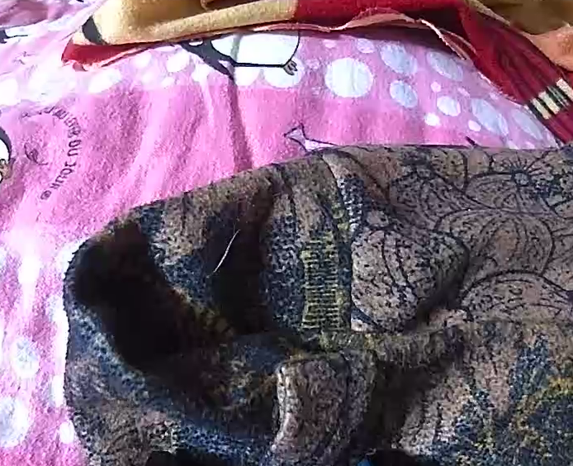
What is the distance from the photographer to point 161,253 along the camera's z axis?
0.358 ft

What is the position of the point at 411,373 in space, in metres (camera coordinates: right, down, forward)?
(0.028, 0.030, 0.107)

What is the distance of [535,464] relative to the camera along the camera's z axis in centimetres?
10.0

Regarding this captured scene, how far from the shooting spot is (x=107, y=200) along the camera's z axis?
0.149m

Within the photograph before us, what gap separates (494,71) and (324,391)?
0.613 feet

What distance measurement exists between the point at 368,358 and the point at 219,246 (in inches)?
1.62

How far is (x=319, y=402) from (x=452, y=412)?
33 millimetres

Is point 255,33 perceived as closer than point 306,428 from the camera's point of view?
No

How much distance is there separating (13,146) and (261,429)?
0.132 metres

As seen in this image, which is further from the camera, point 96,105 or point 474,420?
point 96,105

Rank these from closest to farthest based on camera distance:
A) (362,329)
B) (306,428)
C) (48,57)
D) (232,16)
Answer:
(306,428)
(362,329)
(232,16)
(48,57)

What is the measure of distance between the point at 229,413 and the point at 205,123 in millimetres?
105

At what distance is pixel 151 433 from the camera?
101 mm

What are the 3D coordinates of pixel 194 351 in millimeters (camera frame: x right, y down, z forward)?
(-20, 25, 106)

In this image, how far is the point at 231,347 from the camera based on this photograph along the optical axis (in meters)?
0.108

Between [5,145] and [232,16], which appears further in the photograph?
[232,16]

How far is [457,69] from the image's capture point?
21.7cm

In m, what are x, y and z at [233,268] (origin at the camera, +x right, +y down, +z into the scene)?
(-0.012, 0.008, 0.115)

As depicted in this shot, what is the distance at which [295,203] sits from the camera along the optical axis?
122 mm

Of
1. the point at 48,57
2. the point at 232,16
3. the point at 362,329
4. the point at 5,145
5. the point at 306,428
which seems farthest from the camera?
the point at 48,57

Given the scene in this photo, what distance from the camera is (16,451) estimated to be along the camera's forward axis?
111mm

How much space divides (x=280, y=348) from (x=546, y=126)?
0.183 meters

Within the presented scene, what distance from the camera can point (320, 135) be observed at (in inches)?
6.77
